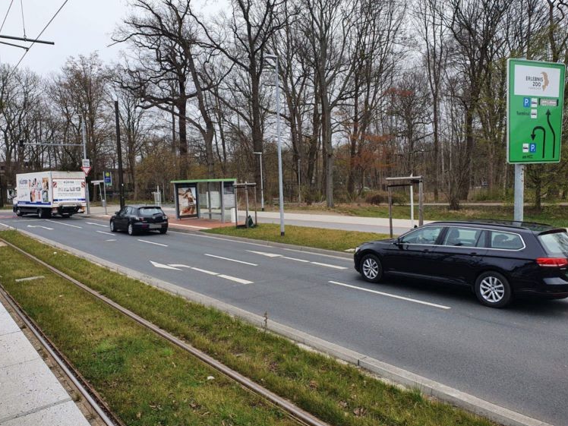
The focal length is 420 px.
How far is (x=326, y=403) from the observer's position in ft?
13.1

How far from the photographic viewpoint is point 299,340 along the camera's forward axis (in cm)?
589

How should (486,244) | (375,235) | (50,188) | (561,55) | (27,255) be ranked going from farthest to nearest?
(50,188) → (561,55) → (375,235) → (27,255) → (486,244)

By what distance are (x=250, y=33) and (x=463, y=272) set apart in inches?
1221

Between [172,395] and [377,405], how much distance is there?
202 cm

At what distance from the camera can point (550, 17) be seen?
26.2 meters

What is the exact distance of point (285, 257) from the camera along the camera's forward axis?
1393 centimetres

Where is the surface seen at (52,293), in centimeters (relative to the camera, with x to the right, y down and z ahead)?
(-463, 161, 850)

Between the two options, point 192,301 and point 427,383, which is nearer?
point 427,383

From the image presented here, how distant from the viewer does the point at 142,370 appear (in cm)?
486

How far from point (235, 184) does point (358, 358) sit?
19114 mm

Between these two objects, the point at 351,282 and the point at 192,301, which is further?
the point at 351,282

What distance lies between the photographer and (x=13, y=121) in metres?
55.9

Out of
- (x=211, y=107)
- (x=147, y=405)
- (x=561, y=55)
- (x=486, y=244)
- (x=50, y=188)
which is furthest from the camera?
(x=211, y=107)

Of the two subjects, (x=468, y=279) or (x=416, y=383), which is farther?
(x=468, y=279)

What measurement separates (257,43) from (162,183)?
83.4ft

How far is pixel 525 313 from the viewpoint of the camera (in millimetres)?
7224

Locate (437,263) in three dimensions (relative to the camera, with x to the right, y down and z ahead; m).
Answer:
(3.05, 1.01, 8.38)

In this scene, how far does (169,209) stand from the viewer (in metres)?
42.4

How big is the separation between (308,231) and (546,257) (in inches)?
509

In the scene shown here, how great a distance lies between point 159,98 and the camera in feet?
125

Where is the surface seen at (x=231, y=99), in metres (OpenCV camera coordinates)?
(-5.33, -11.44, 42.94)

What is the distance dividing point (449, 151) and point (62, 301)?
47.8m
